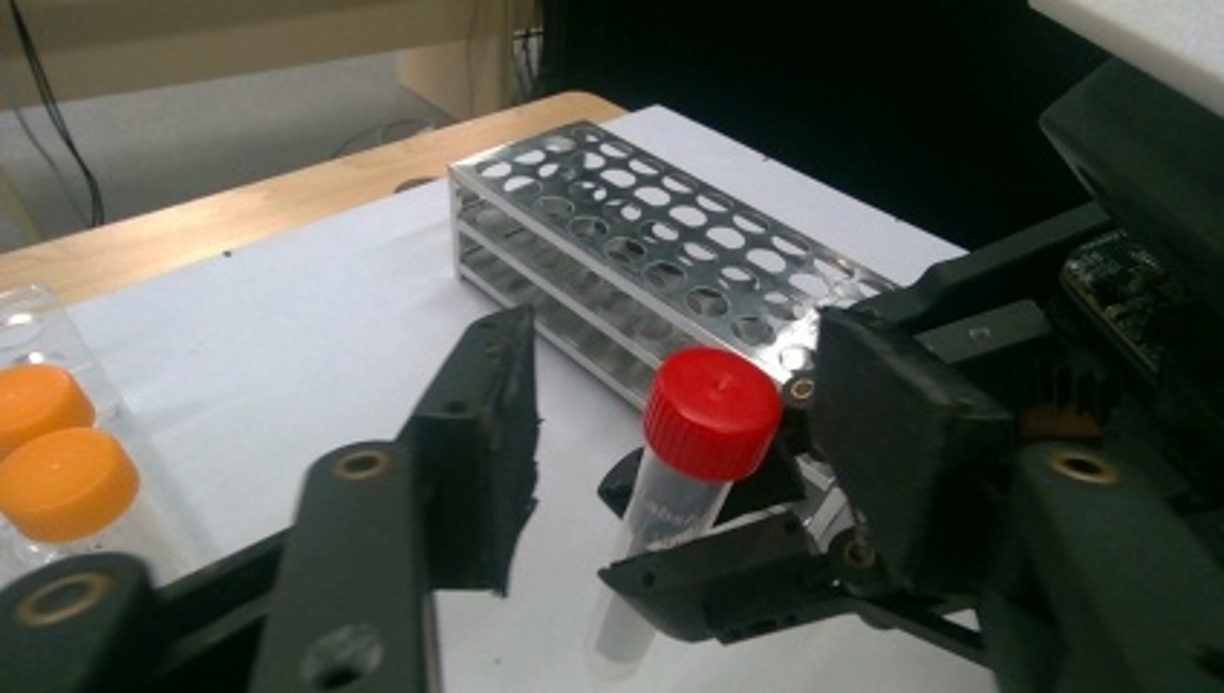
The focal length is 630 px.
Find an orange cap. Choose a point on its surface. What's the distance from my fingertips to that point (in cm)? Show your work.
Where the fingertips would meet: pixel (667, 357), depth ≈ 11.2 cm
Orange cap: pixel (70, 477), depth ≈ 12.1 cm
Ahead = object depth - fingertip depth = 12.1 - 11.2 = 0.9 cm
Right of the fingertips ≈ -11.5 cm
Down from the fingertips ≈ 2.4 cm
Total distance = √(ahead² + right² + down²) = √(0.9² + (-11.5)² + 2.4²) = 11.8 cm
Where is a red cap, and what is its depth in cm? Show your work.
Pixel: (711, 417)
Opposite edges: (652, 384), (768, 443)
Size in the image = √((768 - 652)² + (443 - 384)²) = 130 px
Physical size ≈ 2.0 cm
Depth = focal length × physical size / size in the image = 630 × 2.0 / 130 = 9.7 cm
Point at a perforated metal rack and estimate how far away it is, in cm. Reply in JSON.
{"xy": [656, 267], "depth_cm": 28.0}
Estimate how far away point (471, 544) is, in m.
0.074
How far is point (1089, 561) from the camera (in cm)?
5.3
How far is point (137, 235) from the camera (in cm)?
39.6
